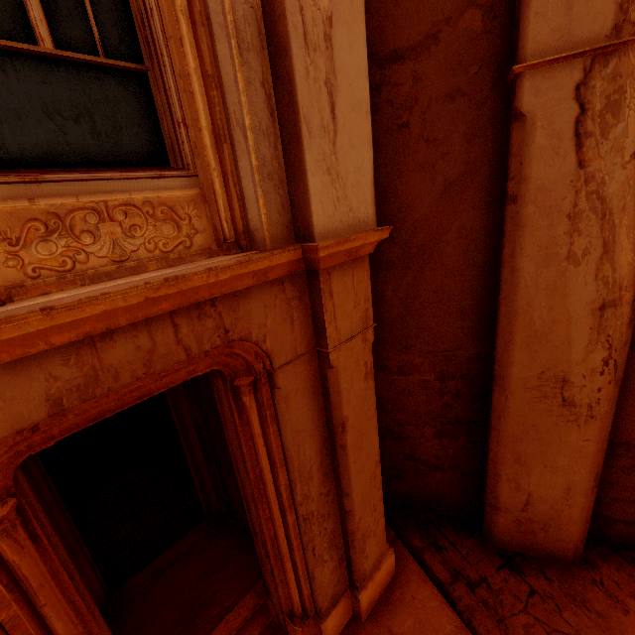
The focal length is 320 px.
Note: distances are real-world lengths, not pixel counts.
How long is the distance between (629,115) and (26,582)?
16.9 feet

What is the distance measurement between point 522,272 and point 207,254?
9.89 ft

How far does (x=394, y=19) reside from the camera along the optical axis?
3107 millimetres

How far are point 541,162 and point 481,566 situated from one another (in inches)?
198

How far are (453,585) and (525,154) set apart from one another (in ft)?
16.8

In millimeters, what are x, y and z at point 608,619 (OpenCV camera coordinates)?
(3368, 3494, 3672)

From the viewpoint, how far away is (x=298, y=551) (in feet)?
10.7

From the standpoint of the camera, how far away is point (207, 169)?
2156 mm

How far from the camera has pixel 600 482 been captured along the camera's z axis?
408 cm

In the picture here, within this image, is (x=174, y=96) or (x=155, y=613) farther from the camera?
(x=155, y=613)

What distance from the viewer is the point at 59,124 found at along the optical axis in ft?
5.72

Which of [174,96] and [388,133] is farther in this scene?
[388,133]

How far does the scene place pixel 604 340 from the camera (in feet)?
10.4

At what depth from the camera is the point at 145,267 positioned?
6.42 ft

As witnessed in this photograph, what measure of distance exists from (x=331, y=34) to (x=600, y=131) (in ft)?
7.70

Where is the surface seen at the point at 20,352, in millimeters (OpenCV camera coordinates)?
(-1323, 157, 1413)

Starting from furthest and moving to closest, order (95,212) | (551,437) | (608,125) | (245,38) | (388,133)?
(551,437), (388,133), (608,125), (245,38), (95,212)

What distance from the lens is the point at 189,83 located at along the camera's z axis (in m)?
1.99

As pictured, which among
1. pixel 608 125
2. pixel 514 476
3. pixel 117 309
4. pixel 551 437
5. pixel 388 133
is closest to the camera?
pixel 117 309

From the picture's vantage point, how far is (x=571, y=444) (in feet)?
12.0

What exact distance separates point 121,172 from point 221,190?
0.57 metres

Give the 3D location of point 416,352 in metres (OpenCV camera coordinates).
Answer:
(1.33, 0.47, 4.27)

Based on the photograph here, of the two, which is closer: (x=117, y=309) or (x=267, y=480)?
(x=117, y=309)
